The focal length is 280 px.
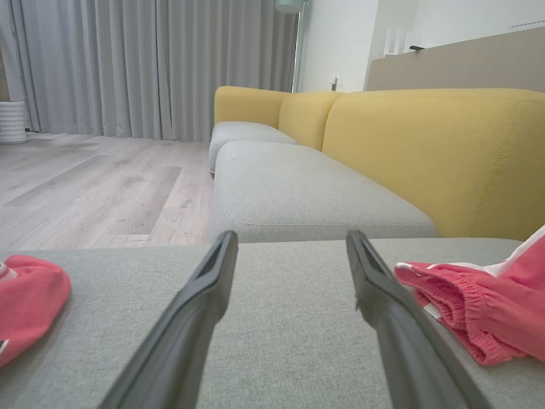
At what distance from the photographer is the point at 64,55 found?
3.02 m

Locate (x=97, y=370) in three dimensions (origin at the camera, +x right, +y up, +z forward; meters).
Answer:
(-0.127, -0.121, 0.200)

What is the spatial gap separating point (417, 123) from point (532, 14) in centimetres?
75.9

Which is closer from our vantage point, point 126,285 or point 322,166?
point 126,285

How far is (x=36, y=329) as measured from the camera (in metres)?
0.21

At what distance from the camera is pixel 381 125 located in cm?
105.4

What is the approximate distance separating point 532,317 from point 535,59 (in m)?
0.96

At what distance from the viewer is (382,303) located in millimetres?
73

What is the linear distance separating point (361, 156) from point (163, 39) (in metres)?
2.98

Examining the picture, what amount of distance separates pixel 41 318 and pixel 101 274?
0.313ft

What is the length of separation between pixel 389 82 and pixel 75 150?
2.58m

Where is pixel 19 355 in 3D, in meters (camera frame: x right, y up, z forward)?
(-0.192, -0.114, 0.206)

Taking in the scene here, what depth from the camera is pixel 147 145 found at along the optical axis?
3016mm

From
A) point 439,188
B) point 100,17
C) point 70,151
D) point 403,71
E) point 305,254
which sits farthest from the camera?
point 100,17

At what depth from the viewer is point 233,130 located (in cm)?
204.1

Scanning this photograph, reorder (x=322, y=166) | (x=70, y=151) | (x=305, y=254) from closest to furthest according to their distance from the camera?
(x=305, y=254) → (x=322, y=166) → (x=70, y=151)

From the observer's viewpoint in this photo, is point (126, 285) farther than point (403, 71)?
No

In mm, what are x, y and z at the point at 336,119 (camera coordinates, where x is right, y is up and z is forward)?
(346, 460, 1496)

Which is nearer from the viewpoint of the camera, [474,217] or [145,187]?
[474,217]

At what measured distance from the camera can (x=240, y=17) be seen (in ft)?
10.51

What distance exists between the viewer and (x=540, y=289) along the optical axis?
0.27 m

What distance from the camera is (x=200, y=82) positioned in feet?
10.97

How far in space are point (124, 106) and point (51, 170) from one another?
64.81 inches
